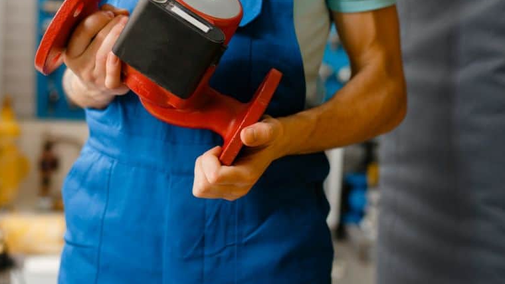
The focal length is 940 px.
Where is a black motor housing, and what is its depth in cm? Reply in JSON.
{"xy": [169, 42], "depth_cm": 112.2}
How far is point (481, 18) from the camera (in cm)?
137.7
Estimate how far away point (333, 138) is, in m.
1.301
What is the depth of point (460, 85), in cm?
143.3
